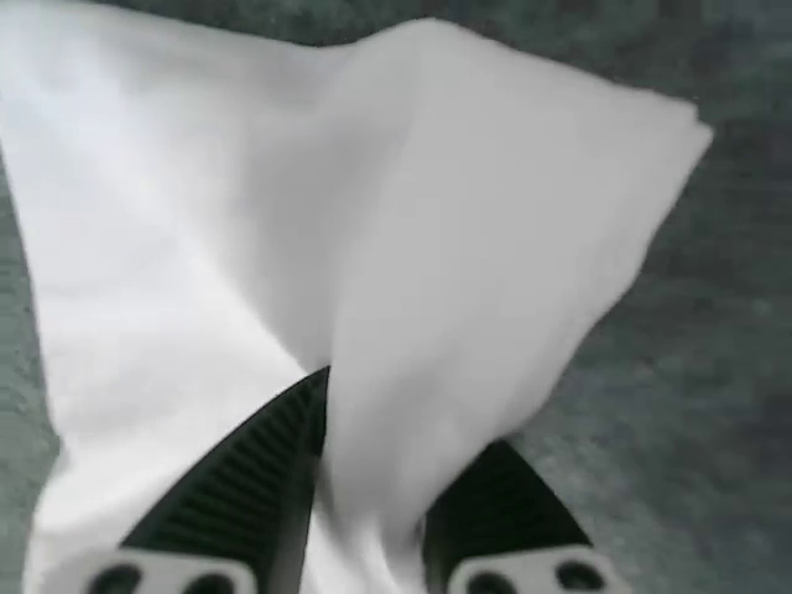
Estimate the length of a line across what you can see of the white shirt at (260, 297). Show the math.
Actual size ~ 14.7 cm
Edges: (35, 297), (619, 297)
Apparent size = 619 - 35 = 584 px
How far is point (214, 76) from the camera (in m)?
0.122
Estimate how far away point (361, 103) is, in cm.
11.9
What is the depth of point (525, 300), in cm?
12.6
